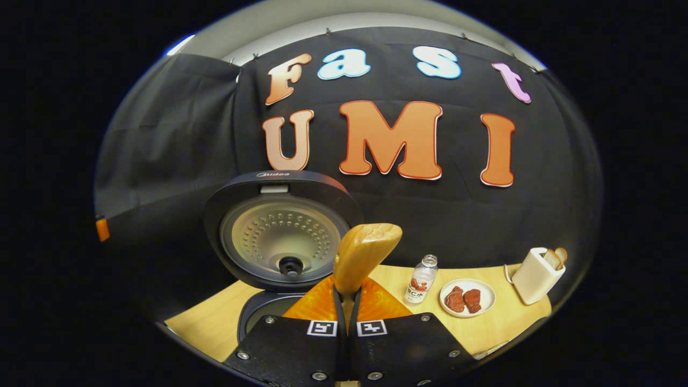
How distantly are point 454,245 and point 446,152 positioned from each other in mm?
397

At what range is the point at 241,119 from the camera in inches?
30.83

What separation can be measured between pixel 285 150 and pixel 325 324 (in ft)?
2.608

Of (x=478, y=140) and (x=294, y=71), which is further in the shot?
(x=294, y=71)

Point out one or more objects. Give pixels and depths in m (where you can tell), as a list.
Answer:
- dark round rice cooker (282,228): 0.213 m
- white toaster (536,274)
- light wooden counter (500,323)
- small clear bottle (420,279)
- pale wooden spoon (365,256): 0.093 m

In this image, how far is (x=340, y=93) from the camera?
0.571m

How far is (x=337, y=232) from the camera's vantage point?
0.225 meters

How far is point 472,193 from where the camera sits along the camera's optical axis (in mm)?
481

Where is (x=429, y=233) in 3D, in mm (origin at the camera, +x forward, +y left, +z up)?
(567, -312, -148)

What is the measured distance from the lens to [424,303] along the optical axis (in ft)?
1.244

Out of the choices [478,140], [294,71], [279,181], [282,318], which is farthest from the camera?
[294,71]

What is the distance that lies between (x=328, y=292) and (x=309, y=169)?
645mm

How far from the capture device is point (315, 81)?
0.601 m

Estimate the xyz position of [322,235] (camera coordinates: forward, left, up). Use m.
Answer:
(0.229, 0.031, -0.058)

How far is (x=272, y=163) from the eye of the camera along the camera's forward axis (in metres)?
0.776

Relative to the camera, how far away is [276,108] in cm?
69.7

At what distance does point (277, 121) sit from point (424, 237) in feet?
2.870

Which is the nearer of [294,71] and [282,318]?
[282,318]
